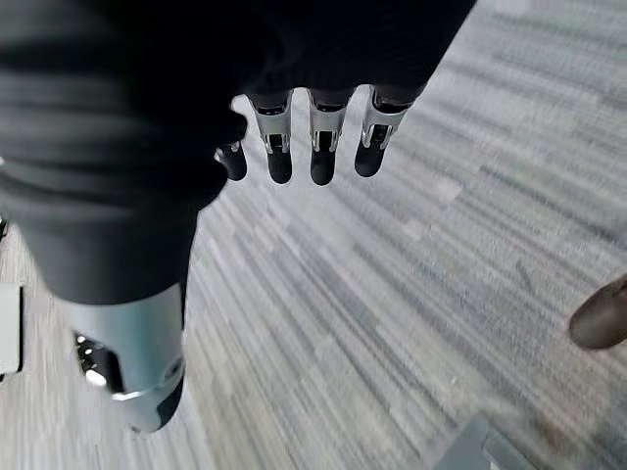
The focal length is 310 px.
From the lens, the spot at pixel (391, 347) is about 64.1 centimeters away.
The real-world distance between the spot at pixel (391, 347) and the spot at pixel (133, 284) is approximately 64.4 centimeters.
The camera's distance to the spot at pixel (211, 274) is greater than its distance to the spot at pixel (133, 284) by 100.7 centimeters.
